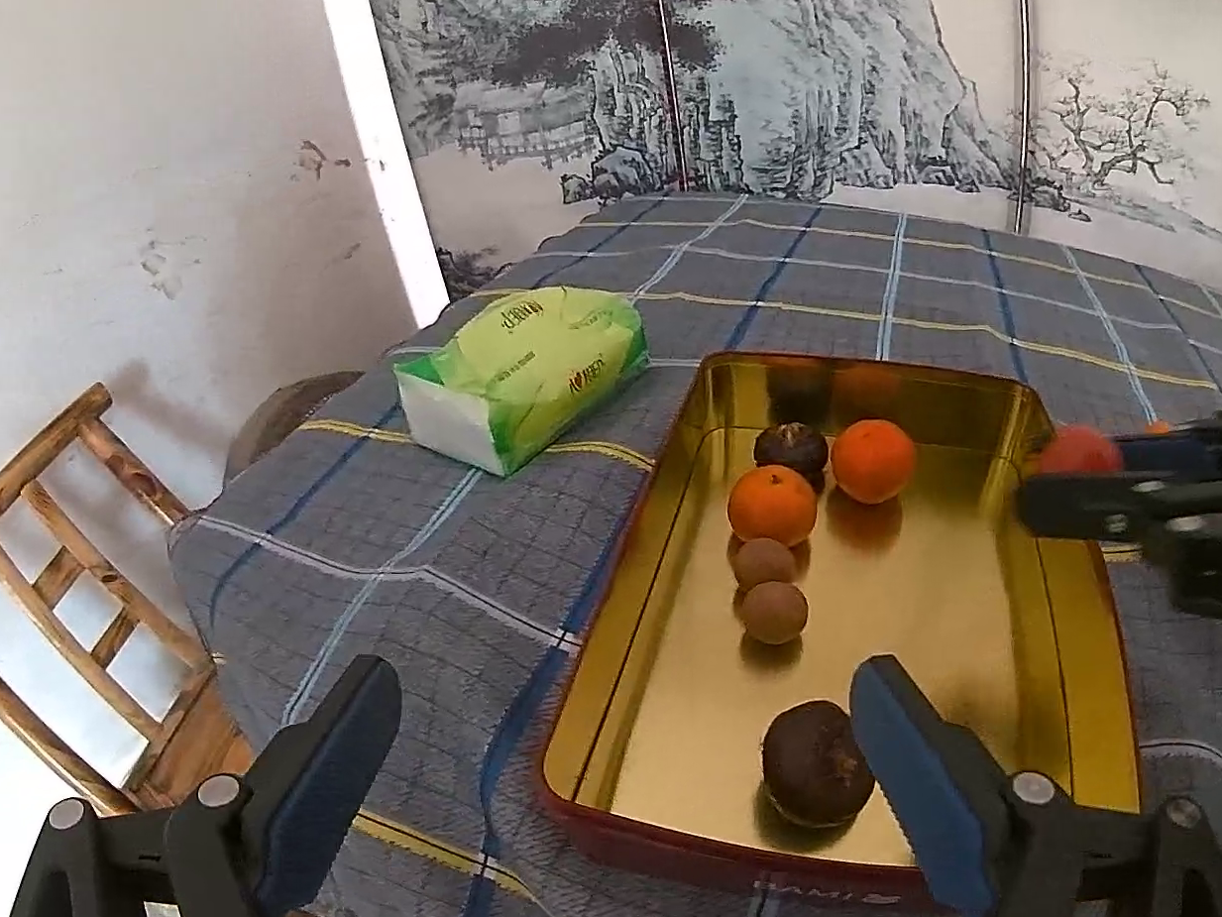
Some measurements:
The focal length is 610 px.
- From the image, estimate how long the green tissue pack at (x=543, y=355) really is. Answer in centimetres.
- My estimate is 15.7 centimetres.
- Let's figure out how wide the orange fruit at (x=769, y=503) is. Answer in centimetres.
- Somewhere near 3.7 centimetres.
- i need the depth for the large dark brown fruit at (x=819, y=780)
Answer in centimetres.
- Approximately 15.7 centimetres.
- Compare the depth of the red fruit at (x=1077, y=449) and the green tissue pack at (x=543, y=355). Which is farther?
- That's the green tissue pack.
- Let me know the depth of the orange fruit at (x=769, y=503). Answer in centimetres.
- Around 24.9 centimetres.
